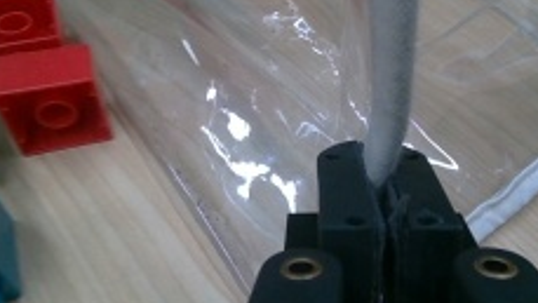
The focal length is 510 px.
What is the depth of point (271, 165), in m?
0.20
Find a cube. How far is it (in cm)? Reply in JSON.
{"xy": [45, 83], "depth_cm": 16.8}
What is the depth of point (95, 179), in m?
0.18
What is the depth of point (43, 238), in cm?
16.7
